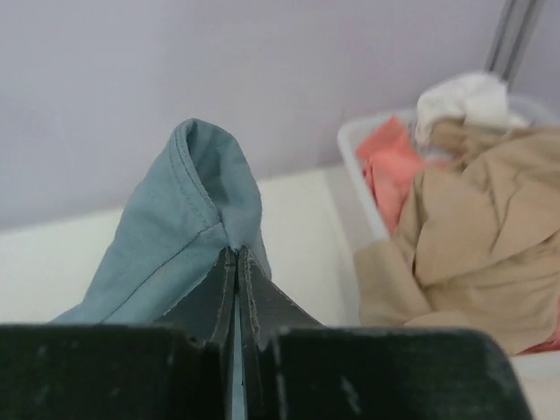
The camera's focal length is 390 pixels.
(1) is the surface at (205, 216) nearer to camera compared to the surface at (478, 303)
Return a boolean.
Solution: true
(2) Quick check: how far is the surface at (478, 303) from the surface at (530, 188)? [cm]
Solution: approx. 13.0 centimeters
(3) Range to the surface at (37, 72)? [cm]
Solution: approx. 45.7 centimeters
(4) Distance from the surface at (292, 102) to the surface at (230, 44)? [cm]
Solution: approx. 12.3 centimeters
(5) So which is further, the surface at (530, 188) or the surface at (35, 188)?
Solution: the surface at (35, 188)
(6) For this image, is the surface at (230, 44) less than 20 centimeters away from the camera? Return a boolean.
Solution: false
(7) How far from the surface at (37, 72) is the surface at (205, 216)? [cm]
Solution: approx. 45.3 centimeters
